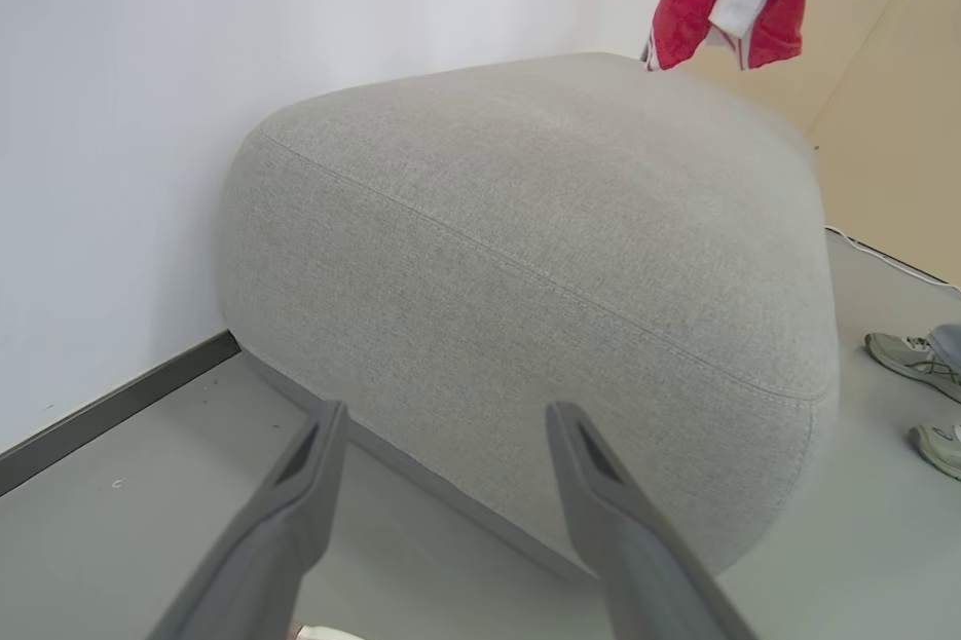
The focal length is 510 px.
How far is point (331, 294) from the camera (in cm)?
41.8
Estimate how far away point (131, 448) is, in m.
0.532
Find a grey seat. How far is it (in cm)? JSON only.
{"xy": [523, 237], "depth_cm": 35.9}
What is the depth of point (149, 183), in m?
0.440
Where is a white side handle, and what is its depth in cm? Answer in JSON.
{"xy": [322, 638], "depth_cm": 29.7}
